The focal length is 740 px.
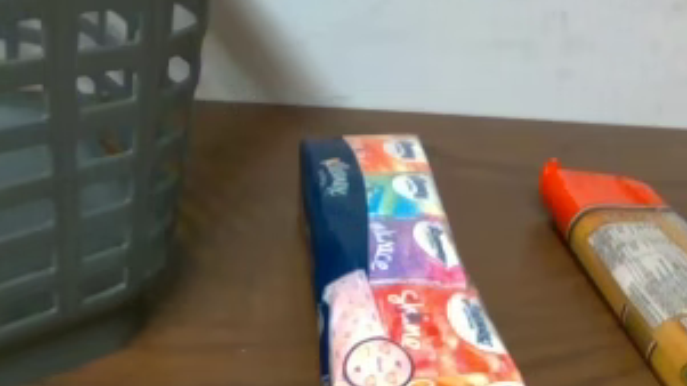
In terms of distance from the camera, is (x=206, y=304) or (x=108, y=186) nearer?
(x=108, y=186)

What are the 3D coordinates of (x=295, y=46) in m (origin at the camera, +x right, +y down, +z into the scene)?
(-0.040, -0.119, 0.608)

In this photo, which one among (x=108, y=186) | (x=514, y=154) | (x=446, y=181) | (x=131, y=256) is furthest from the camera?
(x=514, y=154)

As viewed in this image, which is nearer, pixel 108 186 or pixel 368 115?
pixel 108 186

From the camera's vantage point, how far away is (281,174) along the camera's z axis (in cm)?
52.0

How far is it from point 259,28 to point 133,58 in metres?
0.349

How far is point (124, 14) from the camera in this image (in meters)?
0.248

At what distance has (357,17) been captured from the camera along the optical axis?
600mm

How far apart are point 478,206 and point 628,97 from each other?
23.8 cm

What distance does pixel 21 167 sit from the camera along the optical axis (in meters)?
0.254

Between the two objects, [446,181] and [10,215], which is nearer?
[10,215]

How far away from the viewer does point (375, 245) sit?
0.341 m

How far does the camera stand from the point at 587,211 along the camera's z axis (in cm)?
45.8

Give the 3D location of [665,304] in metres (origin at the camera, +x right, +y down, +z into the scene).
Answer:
(0.166, 0.058, 0.385)

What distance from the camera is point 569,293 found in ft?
1.421

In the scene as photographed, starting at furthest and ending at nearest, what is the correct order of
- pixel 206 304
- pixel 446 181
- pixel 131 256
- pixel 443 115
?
1. pixel 443 115
2. pixel 446 181
3. pixel 206 304
4. pixel 131 256

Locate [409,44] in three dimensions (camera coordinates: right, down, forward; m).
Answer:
(0.054, -0.123, 0.616)

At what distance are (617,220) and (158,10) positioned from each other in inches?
12.17

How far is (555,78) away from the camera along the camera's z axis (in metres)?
0.645

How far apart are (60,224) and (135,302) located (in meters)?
0.077

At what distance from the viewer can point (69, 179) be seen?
0.889ft

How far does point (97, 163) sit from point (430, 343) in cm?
14.4

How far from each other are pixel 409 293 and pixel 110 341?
14.2 cm
